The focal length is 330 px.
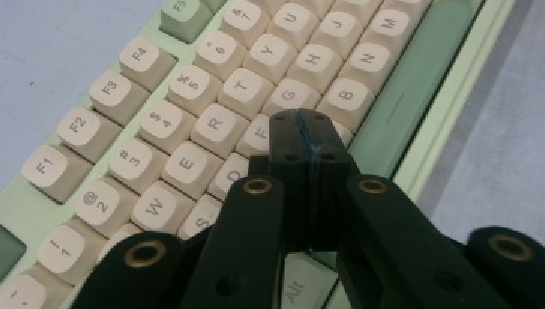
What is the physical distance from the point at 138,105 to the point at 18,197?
59mm

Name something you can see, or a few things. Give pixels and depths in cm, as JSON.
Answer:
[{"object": "keyboard", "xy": [209, 98], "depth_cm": 13.1}]

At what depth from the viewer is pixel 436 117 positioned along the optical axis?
120 millimetres

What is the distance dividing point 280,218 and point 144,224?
6.5 centimetres

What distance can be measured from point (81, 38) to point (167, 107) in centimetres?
12.5

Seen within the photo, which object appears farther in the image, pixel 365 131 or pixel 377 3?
pixel 377 3

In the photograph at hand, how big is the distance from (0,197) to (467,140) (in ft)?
0.631

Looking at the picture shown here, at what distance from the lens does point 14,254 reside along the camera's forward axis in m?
0.119

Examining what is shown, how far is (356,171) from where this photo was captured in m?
0.090

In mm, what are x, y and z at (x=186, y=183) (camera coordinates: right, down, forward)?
(-31, 11, 117)

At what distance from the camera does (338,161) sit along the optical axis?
3.31 inches

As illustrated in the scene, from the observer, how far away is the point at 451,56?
0.411ft

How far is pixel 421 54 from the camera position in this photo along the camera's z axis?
12.4cm

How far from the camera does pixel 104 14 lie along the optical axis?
212 millimetres

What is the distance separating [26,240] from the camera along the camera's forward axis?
0.123 metres

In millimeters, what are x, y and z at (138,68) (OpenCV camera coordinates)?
(-55, -35, 135)

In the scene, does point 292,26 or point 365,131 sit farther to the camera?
point 292,26

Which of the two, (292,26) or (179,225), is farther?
(292,26)
